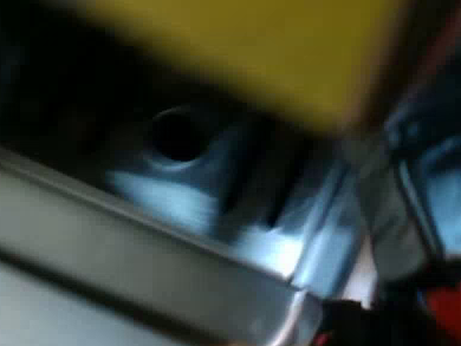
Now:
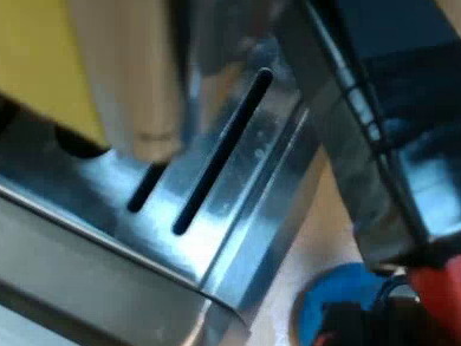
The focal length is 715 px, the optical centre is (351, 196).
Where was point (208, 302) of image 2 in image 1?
[298, 296]
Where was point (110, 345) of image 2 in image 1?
[210, 343]
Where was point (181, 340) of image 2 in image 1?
[274, 333]
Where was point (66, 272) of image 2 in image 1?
[165, 276]
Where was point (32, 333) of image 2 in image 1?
[138, 336]
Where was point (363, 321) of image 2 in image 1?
on the gripper
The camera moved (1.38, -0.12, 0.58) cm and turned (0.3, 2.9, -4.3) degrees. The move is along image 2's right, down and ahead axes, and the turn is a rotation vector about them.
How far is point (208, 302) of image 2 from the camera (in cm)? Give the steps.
Match in image 1: (298, 296)
Lens distortion: small
Corrected for the turn = (298, 296) rotated by (-0.3, -2.9, 4.3) degrees = (254, 295)
Shift in x = 254 - 208 = 46 px
Pixels from centre = 254 - 351 = -97 px
Depth = (focal length × move right - pixels from centre × move ahead) / shift = (715 × 1.38 - (-97) × 0.58) / 46 = (986.7 - (-56.26)) / 46 = 1042.96 / 46 = 22.7 cm
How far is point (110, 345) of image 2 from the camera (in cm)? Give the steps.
Match in image 1: (210, 343)
Lens distortion: small
Corrected for the turn = (210, 343) rotated by (-0.3, -2.9, 4.3) degrees = (161, 336)
Shift in x = 161 - 110 = 51 px
Pixels from centre = 161 - 351 = -190 px
Depth = (focal length × move right - pixels from centre × move ahead) / shift = (715 × 1.38 - (-190) × 0.58) / 51 = (986.7 - (-110.2)) / 51 = 1096.9 / 51 = 21.5 cm
